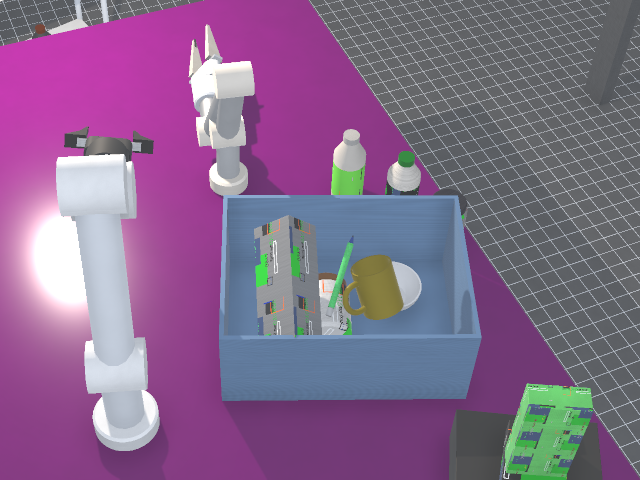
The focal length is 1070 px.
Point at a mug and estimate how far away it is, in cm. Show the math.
Pixel: (374, 288)
Endpoints: (361, 260), (377, 319)
Span in pixels = √((377 − 361)² + (319 − 260)²) = 61 px
Actual span ≈ 10.4 cm
Depth = focal length × actual span / span in pixels = 1070 × 10.4 / 61 = 182.4 cm
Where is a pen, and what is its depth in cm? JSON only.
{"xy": [340, 277], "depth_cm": 176.6}
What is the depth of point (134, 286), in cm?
189.3
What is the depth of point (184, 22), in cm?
239.0
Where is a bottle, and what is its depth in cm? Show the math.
Pixel: (348, 165)
Endpoints: (333, 161), (364, 163)
Span in pixels = √((364 − 333)² + (163 − 161)²) = 31 px
Actual span ≈ 5.7 cm
Depth = focal length × actual span / span in pixels = 1070 × 5.7 / 31 = 196.7 cm
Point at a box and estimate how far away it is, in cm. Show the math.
Pixel: (548, 429)
Endpoints: (515, 419), (580, 441)
Span in pixels = √((580 − 515)² + (441 − 419)²) = 69 px
Actual span ≈ 9.3 cm
Depth = focal length × actual span / span in pixels = 1070 × 9.3 / 69 = 144.2 cm
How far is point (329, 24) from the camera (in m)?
3.472
